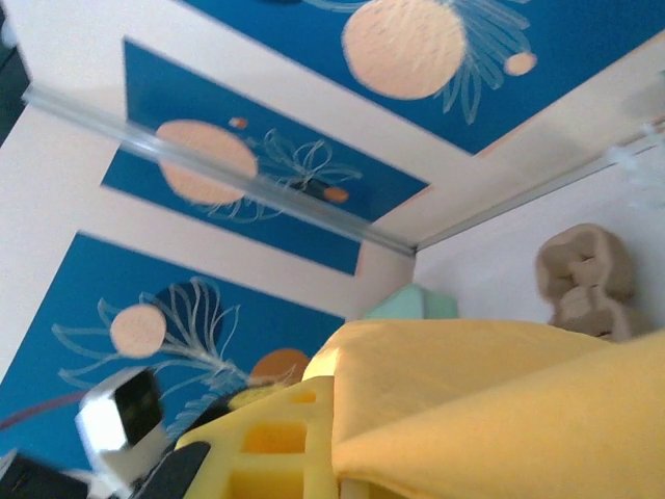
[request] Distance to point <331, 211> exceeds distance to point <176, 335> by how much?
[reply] 20 cm
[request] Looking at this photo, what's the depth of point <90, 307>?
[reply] 79 cm
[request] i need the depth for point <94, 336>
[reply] 78 cm
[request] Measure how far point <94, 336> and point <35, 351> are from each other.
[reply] 9 cm
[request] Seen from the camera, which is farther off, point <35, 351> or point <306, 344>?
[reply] point <306, 344>
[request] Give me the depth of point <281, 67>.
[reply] 64 cm
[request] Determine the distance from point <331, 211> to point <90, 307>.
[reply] 57 cm
